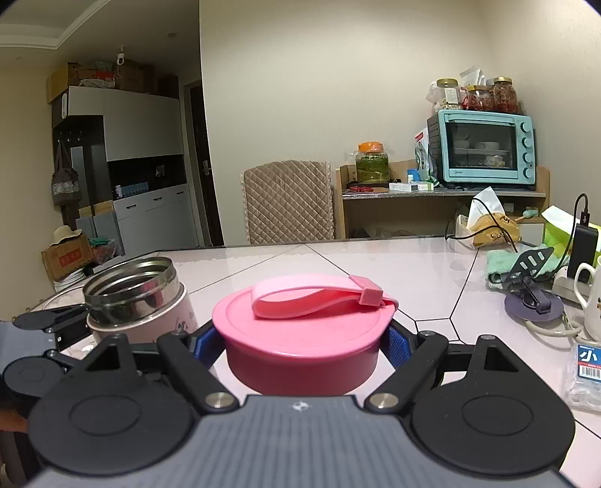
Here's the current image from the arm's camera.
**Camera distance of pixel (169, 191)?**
2.71 metres

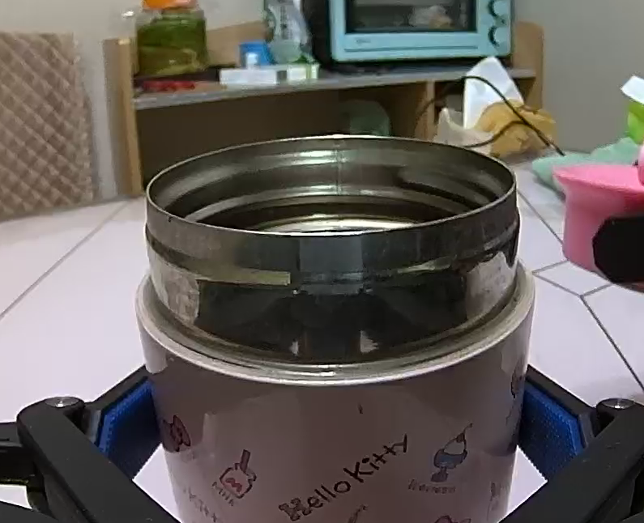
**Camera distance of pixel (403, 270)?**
0.09 metres

